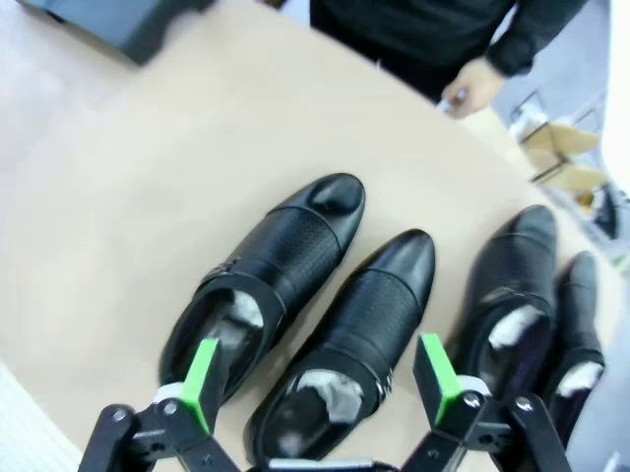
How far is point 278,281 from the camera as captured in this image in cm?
27.4

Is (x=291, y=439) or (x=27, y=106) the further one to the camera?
(x=27, y=106)

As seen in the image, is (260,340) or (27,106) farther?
(27,106)

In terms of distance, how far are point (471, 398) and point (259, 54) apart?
44.7 centimetres

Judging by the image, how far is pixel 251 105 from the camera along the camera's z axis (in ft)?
1.290

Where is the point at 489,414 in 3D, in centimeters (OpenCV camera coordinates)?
(5.0, 4.9, 8.7)

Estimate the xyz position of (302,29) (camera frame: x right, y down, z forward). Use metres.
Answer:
(-0.017, -0.291, 0.427)

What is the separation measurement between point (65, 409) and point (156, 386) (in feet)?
0.408

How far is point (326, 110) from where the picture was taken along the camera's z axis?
400 mm

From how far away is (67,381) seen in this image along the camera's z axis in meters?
0.305

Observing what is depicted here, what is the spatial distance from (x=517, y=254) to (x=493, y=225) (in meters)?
0.067

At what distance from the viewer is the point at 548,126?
1119 mm

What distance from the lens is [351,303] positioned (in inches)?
11.97

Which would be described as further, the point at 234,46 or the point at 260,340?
the point at 234,46

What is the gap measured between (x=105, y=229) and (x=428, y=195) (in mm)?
363

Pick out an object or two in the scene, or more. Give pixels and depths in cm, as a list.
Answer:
- person (434,29): 50.2 cm

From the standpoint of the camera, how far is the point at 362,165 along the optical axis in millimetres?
389

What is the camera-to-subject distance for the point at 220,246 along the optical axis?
355mm
